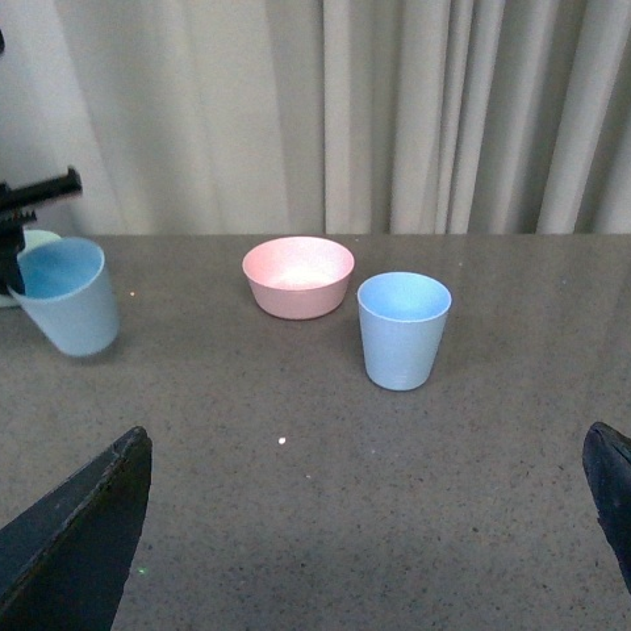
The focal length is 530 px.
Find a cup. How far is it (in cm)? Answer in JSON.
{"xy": [405, 305], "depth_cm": 47.8}
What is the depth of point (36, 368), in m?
0.494
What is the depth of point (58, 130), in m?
0.668
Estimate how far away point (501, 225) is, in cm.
74.2
